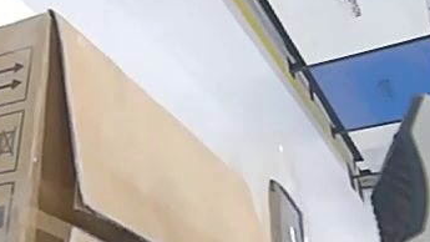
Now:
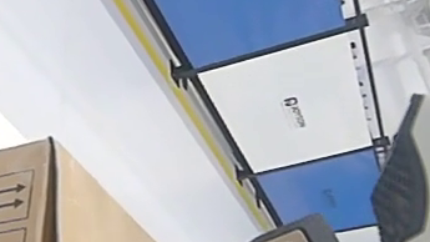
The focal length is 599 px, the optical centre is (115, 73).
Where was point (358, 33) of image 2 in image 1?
out of view
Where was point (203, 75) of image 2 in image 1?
out of view
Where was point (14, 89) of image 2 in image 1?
out of view
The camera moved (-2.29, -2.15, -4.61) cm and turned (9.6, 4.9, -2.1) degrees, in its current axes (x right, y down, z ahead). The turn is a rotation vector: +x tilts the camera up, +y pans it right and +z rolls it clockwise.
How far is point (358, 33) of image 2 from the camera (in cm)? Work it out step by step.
In image 1: out of view, so can't triangulate
Depth by eye ~ 337.0 cm
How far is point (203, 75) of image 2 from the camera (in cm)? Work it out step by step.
In image 1: out of view, so can't triangulate
Depth by eye ~ 366.7 cm
